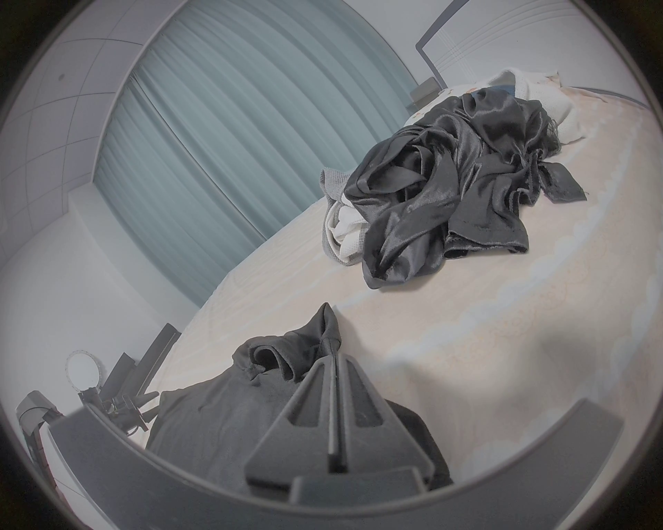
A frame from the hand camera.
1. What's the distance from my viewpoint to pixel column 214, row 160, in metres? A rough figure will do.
Roughly 1.18 m from the viewpoint.
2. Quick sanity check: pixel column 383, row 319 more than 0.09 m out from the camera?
yep
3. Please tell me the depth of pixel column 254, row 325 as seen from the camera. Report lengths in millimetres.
Roughly 291 mm.
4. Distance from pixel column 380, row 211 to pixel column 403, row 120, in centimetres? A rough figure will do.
Estimated: 142 cm.
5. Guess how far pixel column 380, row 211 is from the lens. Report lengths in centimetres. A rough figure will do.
It's 16 cm away.
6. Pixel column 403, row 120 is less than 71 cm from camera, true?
nope
